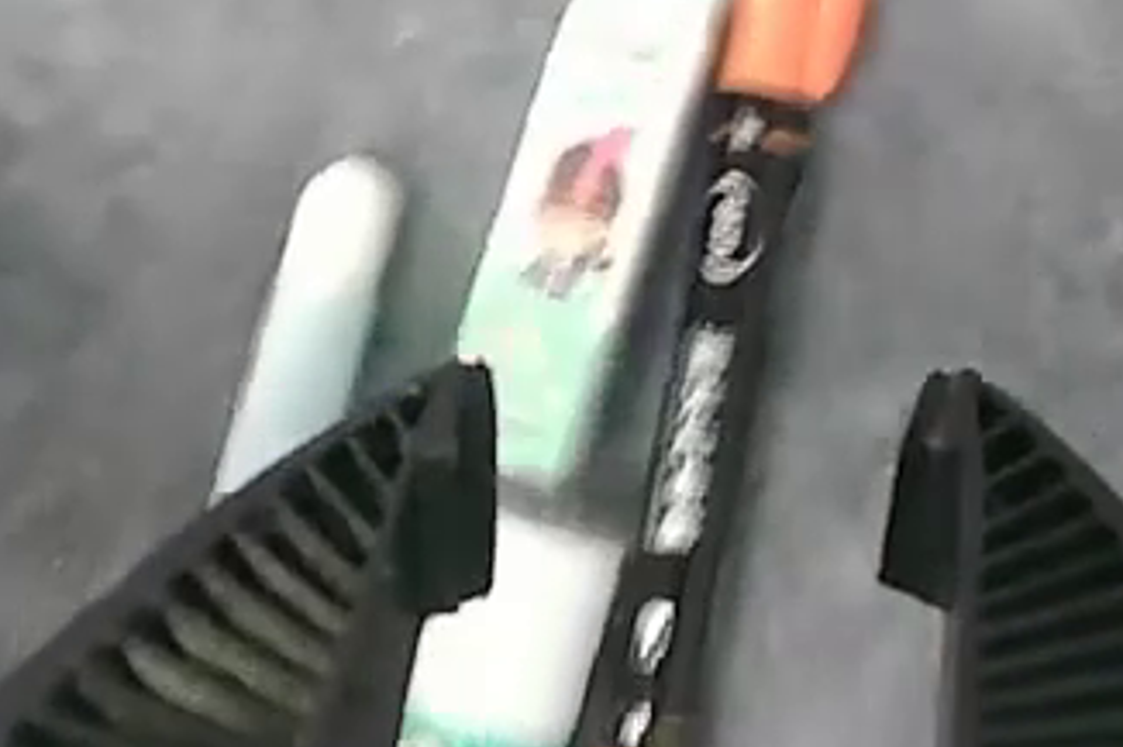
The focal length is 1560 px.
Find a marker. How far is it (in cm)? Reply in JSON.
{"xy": [325, 297], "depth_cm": 18.9}
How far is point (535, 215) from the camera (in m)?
0.179
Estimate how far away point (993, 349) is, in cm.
17.8
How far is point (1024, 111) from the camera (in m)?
0.180
